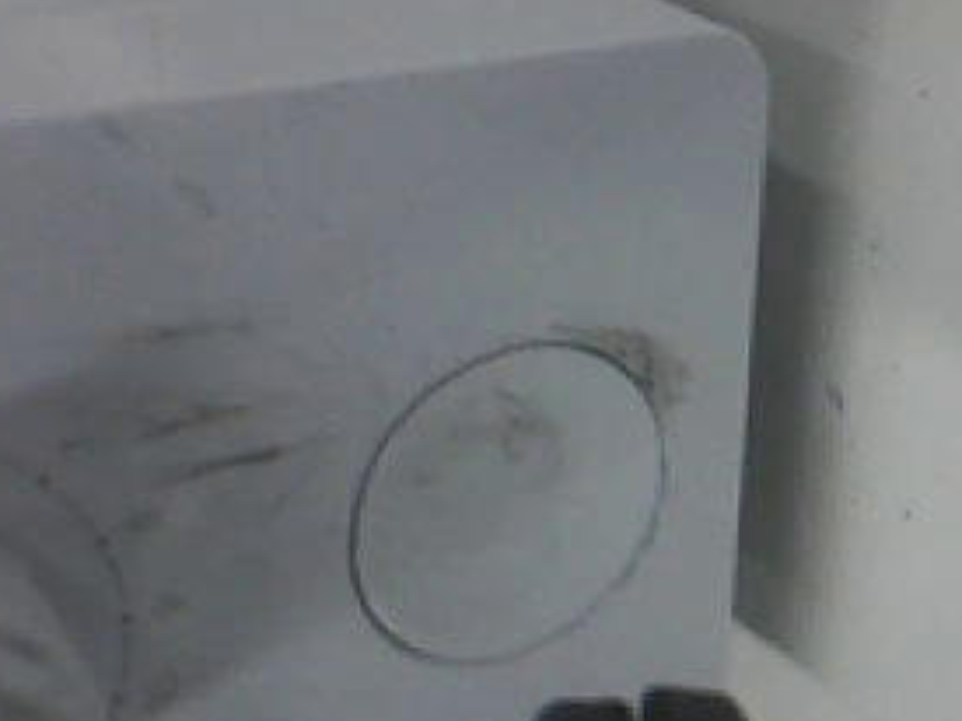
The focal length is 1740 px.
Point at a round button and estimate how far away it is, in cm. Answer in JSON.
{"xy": [512, 491], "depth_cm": 17.2}
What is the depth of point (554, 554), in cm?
17.8
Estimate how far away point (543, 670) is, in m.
0.183
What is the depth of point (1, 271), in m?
0.137
